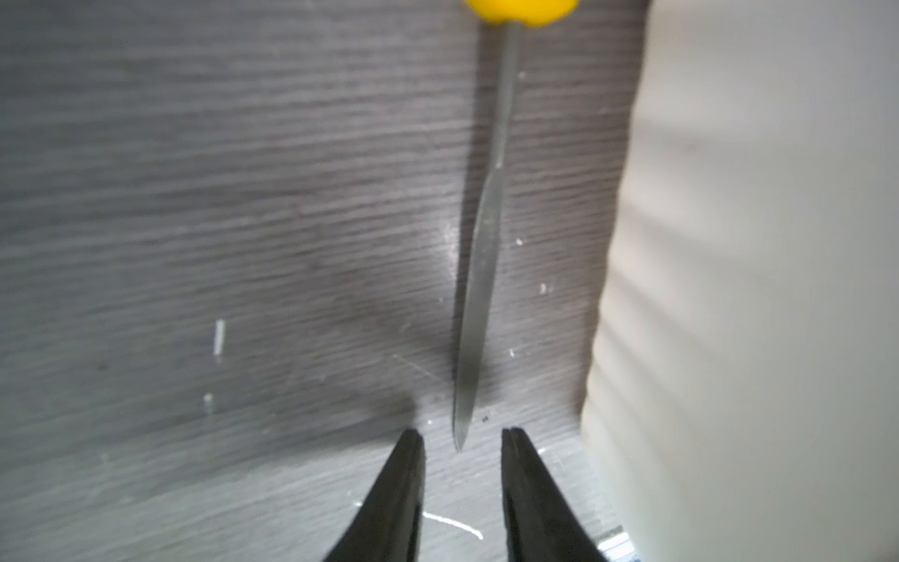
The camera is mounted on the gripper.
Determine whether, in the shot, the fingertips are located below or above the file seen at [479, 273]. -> below
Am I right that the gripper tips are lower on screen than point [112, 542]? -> no
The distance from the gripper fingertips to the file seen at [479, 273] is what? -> roughly 53mm
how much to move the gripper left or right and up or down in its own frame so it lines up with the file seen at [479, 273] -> right by 5mm, up by 53mm
